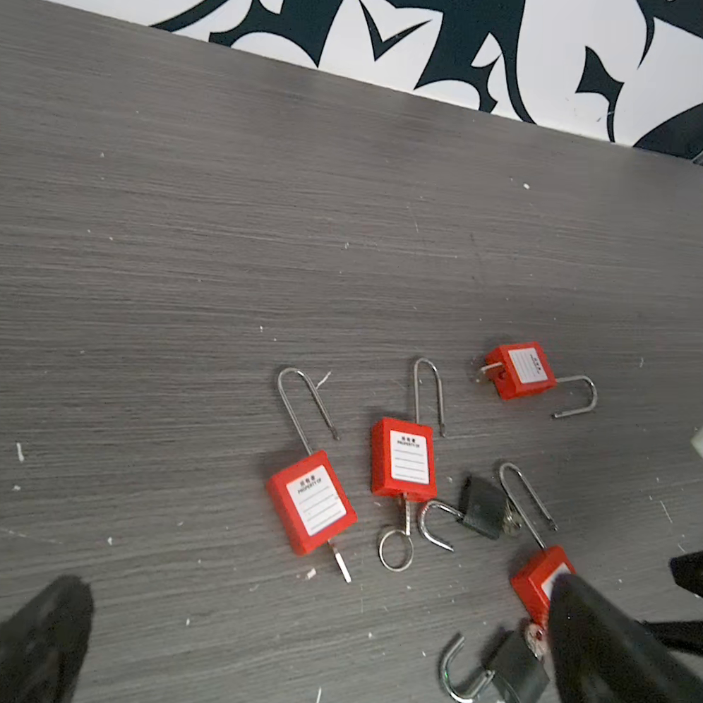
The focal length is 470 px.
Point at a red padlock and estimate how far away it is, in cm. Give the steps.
Position in the image: (305, 490)
Edges: (267, 485), (334, 471)
Size in the image = sqrt((334 - 267)**2 + (485 - 471)**2) = 68 px
Physical size ~ 4.2 cm
Depth = focal length * physical size / size in the image = 470 * 4.2 / 68 = 29.0 cm
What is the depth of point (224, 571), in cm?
27.0
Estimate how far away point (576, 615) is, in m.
0.079
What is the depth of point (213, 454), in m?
0.297
